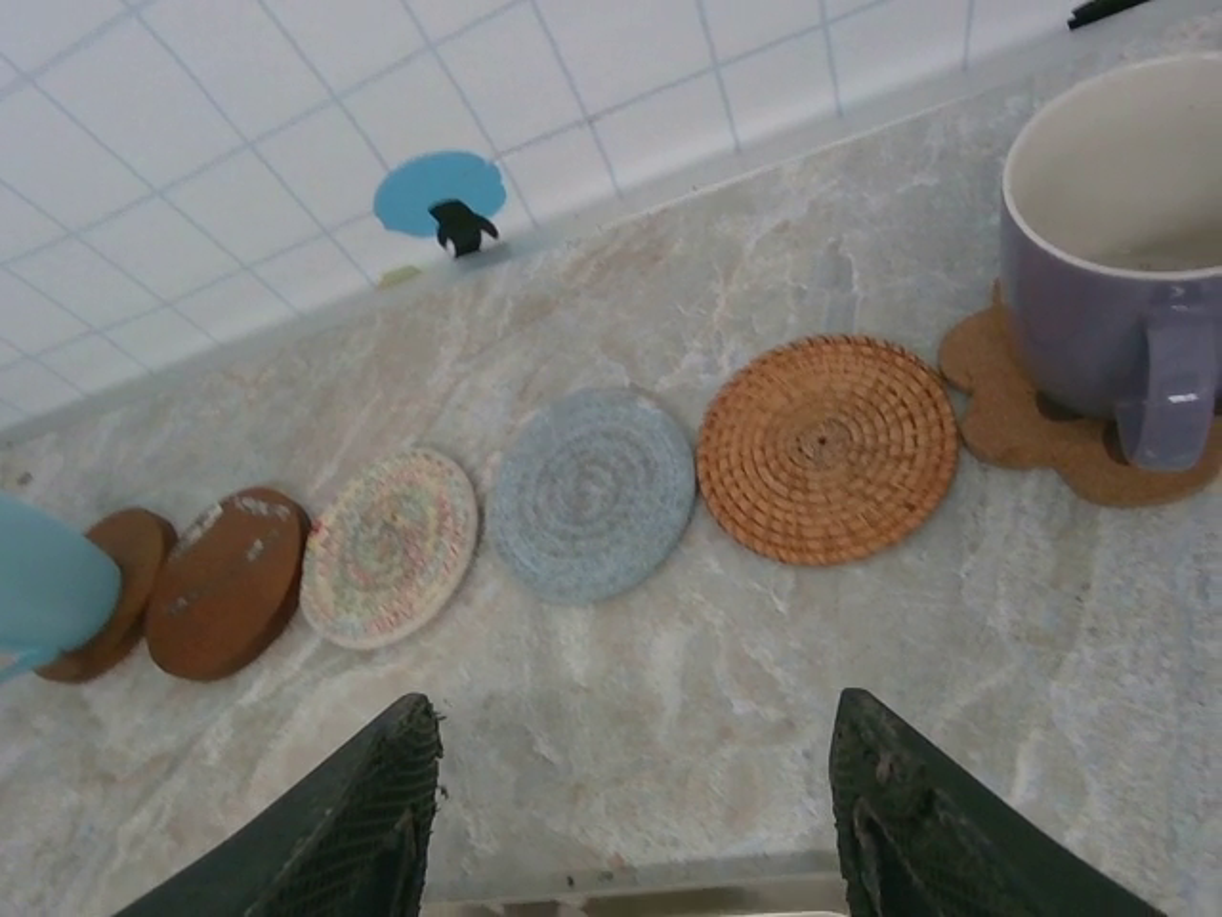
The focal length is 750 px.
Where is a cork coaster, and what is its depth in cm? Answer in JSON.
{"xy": [1012, 392], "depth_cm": 28.6}
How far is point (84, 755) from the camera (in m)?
0.402
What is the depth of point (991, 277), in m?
0.321
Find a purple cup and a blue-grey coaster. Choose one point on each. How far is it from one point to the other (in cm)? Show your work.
Purple cup: at (1117, 251), depth ≈ 28.6 cm
Blue-grey coaster: at (596, 493), depth ≈ 34.2 cm
Difference across the image ≈ 22.5 cm
Depth difference = 34.2 − 28.6 = 5.6 cm
Total distance = √(difference across the image² + depth difference²) = √(22.5² + 5.6²) = 23.2 cm
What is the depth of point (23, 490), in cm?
56.6
